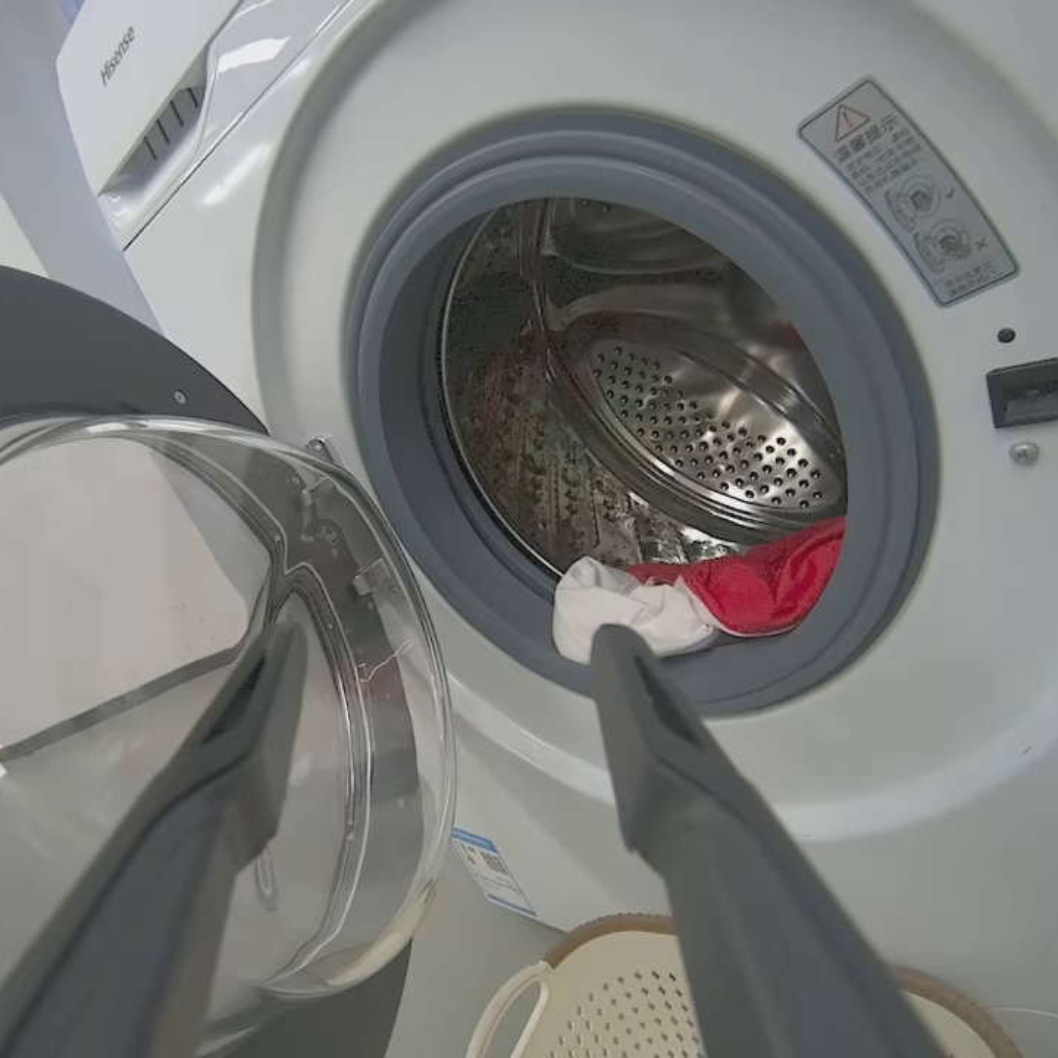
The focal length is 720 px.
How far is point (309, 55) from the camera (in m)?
0.333
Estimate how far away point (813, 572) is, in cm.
37.7
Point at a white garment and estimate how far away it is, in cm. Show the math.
Position in the image: (606, 597)
Edges: (552, 612), (698, 601)
Size in the image = sqrt((698 - 552)**2 + (612 - 601)**2) = 146 px
True size ~ 9.1 cm
Depth = focal length * true size / size in the image = 720 * 9.1 / 146 = 44.9 cm
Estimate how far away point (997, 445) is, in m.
0.254
